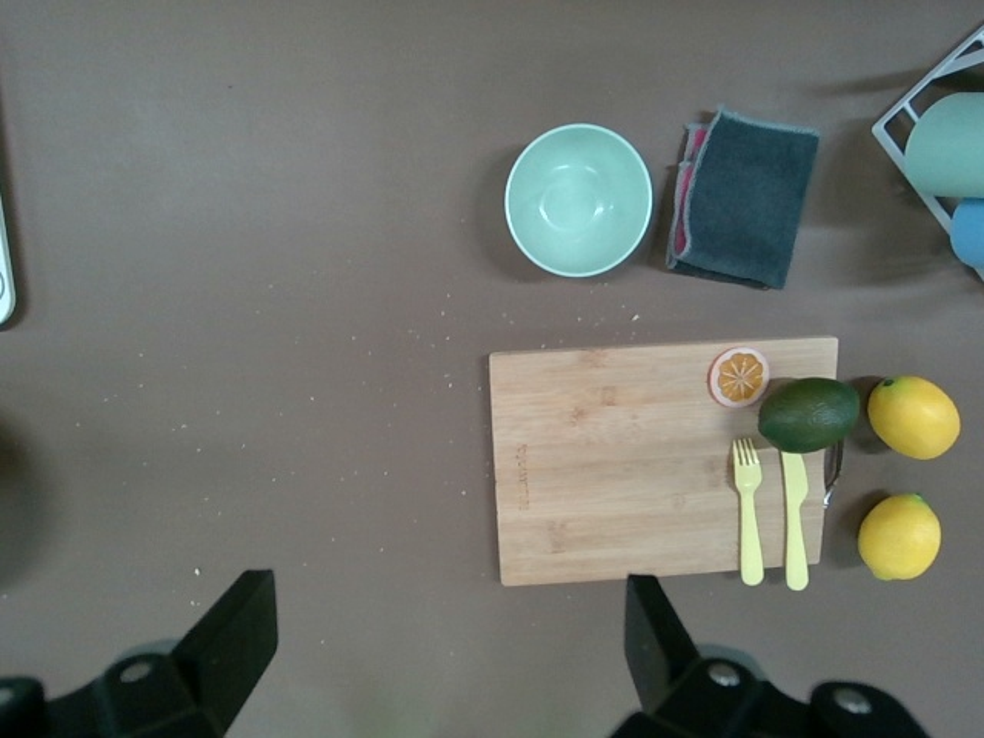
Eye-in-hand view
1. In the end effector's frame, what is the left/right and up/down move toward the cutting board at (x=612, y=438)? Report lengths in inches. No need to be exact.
Right: 5 in, down: 2 in
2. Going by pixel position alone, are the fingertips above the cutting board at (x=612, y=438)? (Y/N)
N
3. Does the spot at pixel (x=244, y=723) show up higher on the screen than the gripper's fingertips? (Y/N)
N
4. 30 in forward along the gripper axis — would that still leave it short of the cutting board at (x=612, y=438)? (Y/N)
N
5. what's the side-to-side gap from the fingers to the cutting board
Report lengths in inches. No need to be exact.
Right: 5 in
